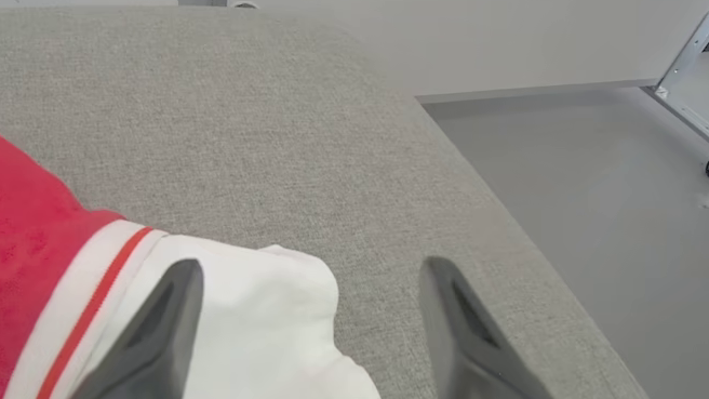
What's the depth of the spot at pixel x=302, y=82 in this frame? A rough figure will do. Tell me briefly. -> Around 13 in.
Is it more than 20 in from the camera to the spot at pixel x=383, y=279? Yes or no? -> no
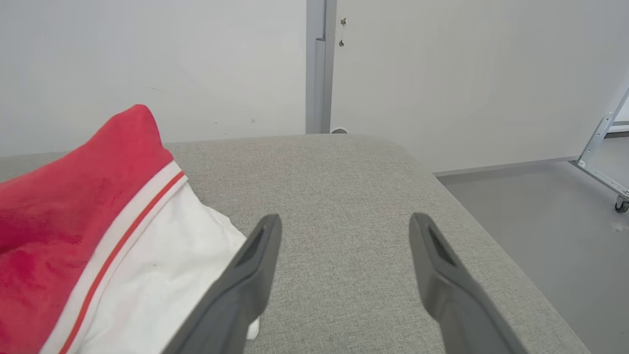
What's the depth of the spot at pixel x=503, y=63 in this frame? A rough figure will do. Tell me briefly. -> Around 26 in.
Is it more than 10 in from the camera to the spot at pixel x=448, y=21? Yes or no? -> yes
